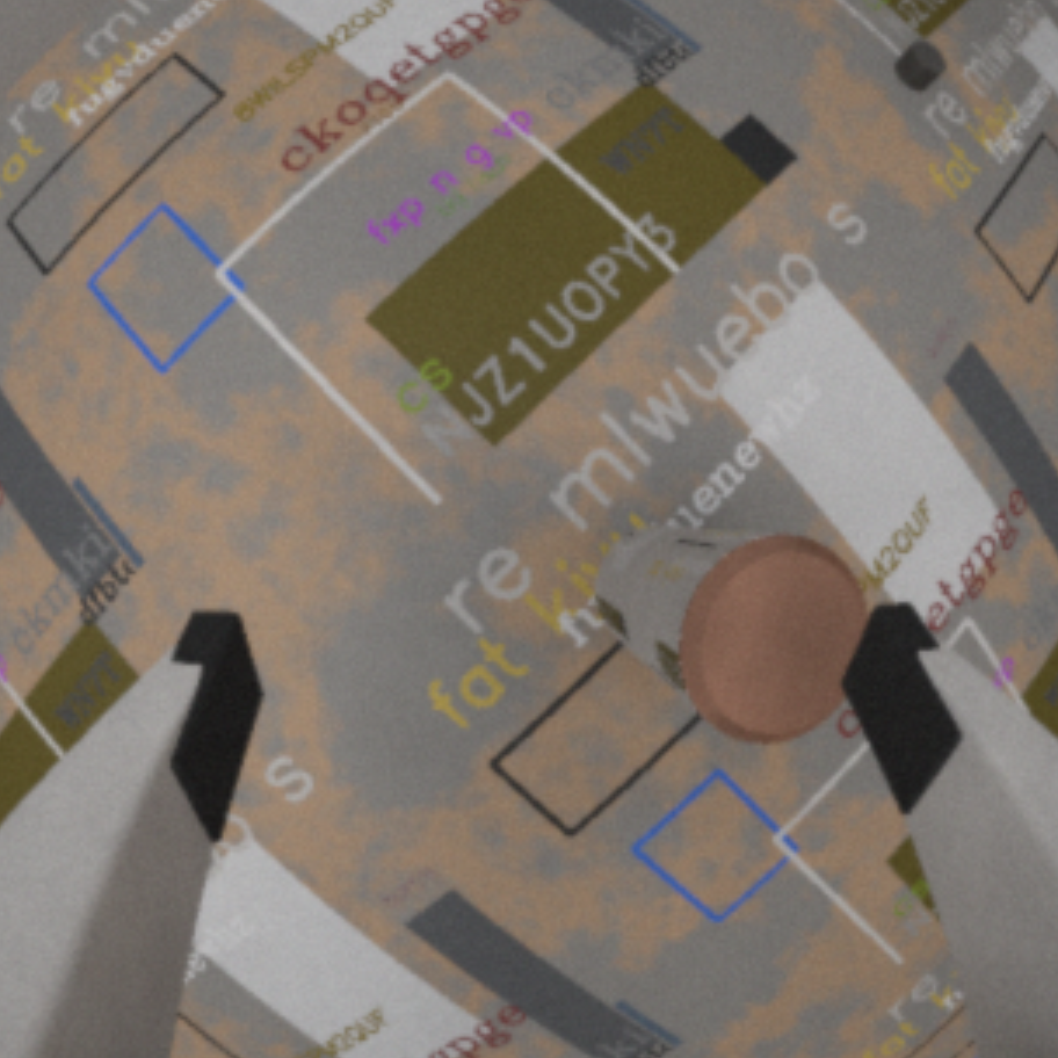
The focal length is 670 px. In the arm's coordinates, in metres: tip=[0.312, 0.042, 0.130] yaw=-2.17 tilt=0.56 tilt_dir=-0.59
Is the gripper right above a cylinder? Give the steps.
Cylinder: at (920, 64)
Going straight down, the gripper lands at: (516, 567)
Offset right in the image: about 0.230 m
Offset up in the image: about 0.272 m
Image right, in the arm's axes = (cos(yaw), sin(yaw)) = (cos(-2.17), sin(-2.17)) = (-0.564, -0.826)
Image up, in the arm's axes = (-sin(yaw), cos(yaw)) = (0.826, -0.564)
Move = offset right * image right + offset up * image up = 0.230 * (-0.564, -0.826) + 0.272 * (0.826, -0.564) = (0.095, -0.343) m
New position = tip + move = (0.312, 0.042) + (0.095, -0.343) = (0.407, -0.301) m
Distance to move = sqrt(0.095^2 + (-0.343)^2) = 0.356 m
Lined up (within 0.02 m)? 0.356 >= 0.02, so no
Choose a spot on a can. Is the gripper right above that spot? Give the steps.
Can: at (736, 624)
Going straight down, the gripper lands at: (516, 567)
Offset right in the image: about 0.046 m
Offset up in the image: about -0.003 m
Image right, in the arm's axes = (cos(yaw), sin(yaw)) = (cos(-2.17), sin(-2.17)) = (-0.564, -0.826)
Image up, in the arm's axes = (-sin(yaw), cos(yaw)) = (0.826, -0.564)
Move = offset right * image right + offset up * image up = 0.046 * (-0.564, -0.826) + (-0.003) * (0.826, -0.564) = (-0.028, -0.036) m
New position = tip + move = (0.312, 0.042) + (-0.028, -0.036) = (0.284, 0.006) m
Distance to move = sqrt((-0.028)^2 + (-0.036)^2) = 0.046 m
Lined up (within 0.02 m)? 0.046 >= 0.02, so no
